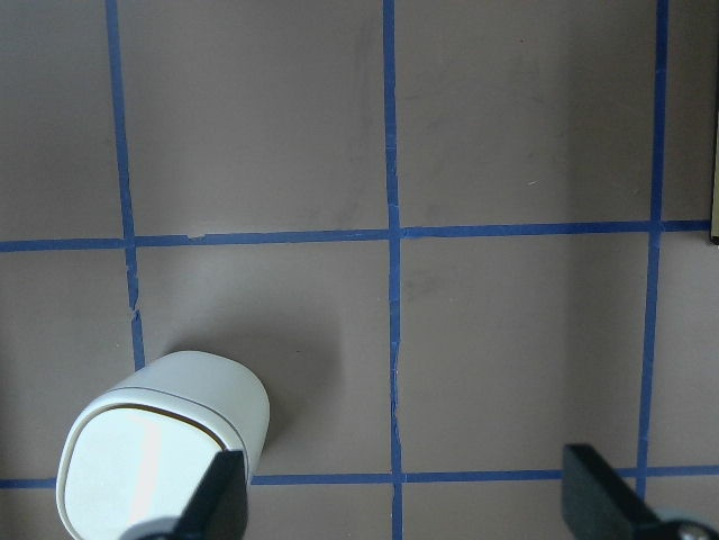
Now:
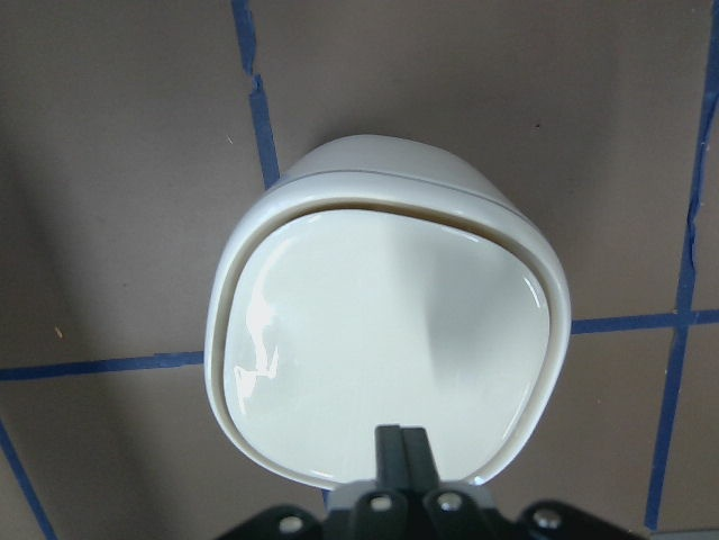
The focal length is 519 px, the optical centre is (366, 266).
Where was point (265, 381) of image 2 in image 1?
[86, 494]
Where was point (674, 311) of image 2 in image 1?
[390, 472]
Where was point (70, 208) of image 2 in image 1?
[12, 375]
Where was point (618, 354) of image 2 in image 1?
[358, 500]
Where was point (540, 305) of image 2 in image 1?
hidden
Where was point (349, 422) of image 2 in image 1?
[129, 522]
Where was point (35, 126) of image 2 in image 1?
[1, 326]
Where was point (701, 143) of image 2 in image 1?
[393, 369]
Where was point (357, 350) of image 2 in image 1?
[134, 480]
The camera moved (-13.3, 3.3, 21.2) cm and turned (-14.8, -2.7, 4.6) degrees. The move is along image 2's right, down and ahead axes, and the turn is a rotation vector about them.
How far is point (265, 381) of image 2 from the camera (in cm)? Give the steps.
Same point in image 1: (86, 494)
Lens distortion: small
With the camera's turn undone = (86, 494) rotated by (14.8, 2.7, -4.6) degrees = (149, 362)
Parallax in x = 149 - 265 = -116 px
Pixels from centre = 149 - 366 = -217 px
Depth = (focal length * move right - pixels from centre * move ahead) / parallax = (519 * (-13.3) - (-217) * 21.2) / (-116) = (-6902.7 - (-4600.4)) / (-116) = -2302.3 / (-116) = 19.8 cm
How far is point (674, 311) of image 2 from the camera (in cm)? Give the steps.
Same point in image 1: (390, 472)
Lens distortion: small
With the camera's turn undone = (390, 472) rotated by (14.8, 2.7, -4.6) degrees = (423, 326)
Parallax in x = 423 - 674 = -251 px
Pixels from centre = 423 - 366 = 57 px
Depth = (focal length * move right - pixels from centre * move ahead) / parallax = (519 * (-13.3) - 57 * 21.2) / (-251) = (-6902.7 - 1208.4) / (-251) = -8111.1 / (-251) = 32.3 cm
